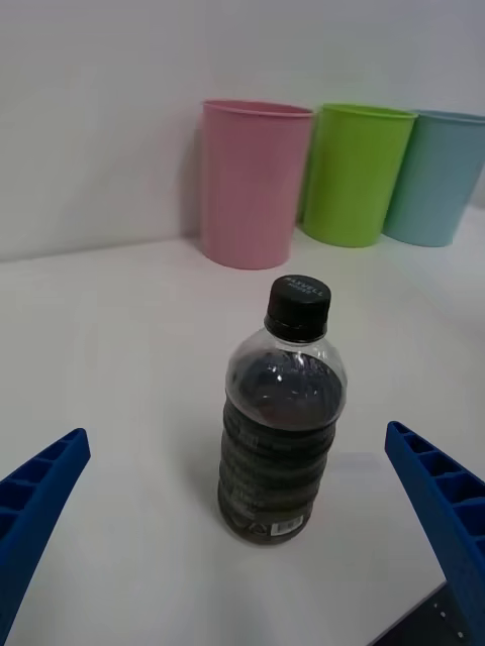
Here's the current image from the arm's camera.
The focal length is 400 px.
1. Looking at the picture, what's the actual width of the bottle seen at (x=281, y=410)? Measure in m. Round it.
0.06m
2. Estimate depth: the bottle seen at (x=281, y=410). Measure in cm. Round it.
20cm
